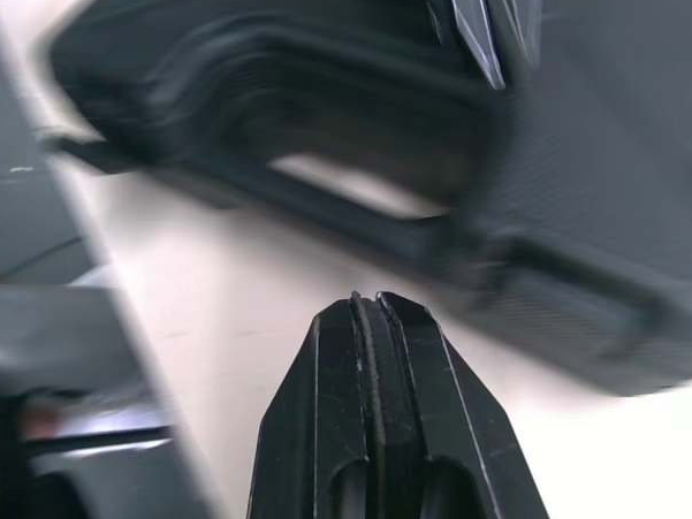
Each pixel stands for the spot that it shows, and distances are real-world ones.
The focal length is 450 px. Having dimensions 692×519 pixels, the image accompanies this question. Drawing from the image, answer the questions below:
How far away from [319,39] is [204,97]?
42 millimetres

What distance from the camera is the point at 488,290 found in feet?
0.37

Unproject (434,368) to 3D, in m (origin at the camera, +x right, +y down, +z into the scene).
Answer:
(0.013, 0.016, 0.066)

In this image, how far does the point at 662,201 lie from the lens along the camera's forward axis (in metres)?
0.09

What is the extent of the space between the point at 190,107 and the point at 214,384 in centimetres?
9.1

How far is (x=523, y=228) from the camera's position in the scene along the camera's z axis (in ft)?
0.32

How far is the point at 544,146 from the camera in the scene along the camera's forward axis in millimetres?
102

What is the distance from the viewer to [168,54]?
0.446 feet

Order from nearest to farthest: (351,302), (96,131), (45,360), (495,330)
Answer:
(351,302), (495,330), (96,131), (45,360)

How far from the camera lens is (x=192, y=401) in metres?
0.15

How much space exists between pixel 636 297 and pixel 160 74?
13.9 centimetres

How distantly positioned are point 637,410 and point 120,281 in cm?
17.8

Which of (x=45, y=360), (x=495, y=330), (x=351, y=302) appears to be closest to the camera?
(x=351, y=302)

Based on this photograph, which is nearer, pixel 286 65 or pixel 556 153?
pixel 556 153

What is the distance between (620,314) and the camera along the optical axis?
0.321 ft

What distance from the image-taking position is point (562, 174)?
99 millimetres

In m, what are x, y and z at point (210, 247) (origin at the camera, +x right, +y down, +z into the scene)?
(-0.052, -0.004, 0.172)

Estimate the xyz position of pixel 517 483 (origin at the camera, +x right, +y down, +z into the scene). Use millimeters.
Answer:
(21, 27, 54)

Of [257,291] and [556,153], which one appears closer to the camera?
[556,153]

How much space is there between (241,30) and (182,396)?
0.393 feet

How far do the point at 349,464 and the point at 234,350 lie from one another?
0.11 meters

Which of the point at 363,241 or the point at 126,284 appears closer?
the point at 363,241

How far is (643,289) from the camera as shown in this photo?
0.09 m
